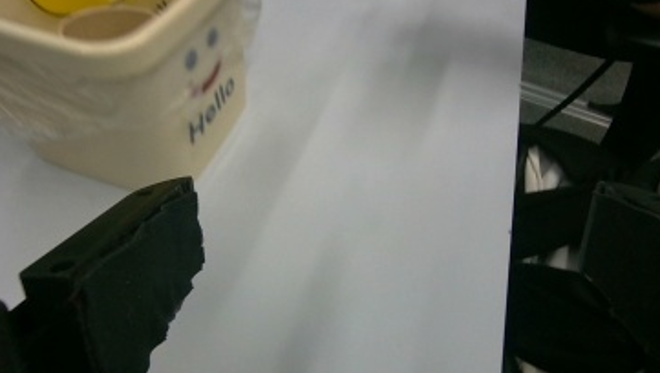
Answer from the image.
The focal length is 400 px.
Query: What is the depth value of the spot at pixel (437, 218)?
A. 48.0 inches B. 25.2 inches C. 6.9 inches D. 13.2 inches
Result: D
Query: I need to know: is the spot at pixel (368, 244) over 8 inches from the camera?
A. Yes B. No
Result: A
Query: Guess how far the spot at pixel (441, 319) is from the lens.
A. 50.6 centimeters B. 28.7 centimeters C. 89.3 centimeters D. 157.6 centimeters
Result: B
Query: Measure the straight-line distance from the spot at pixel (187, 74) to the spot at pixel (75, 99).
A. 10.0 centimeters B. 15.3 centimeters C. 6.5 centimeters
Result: C
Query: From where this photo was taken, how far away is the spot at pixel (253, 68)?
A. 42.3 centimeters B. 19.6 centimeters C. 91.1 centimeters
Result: A
